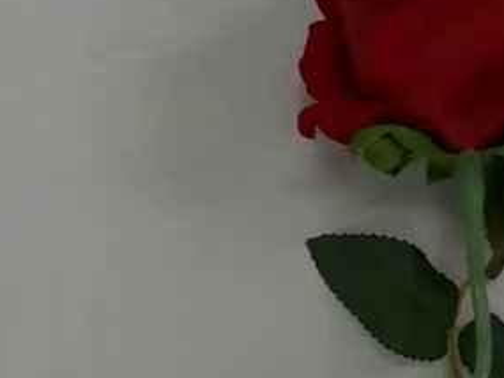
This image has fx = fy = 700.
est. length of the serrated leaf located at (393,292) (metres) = 0.051
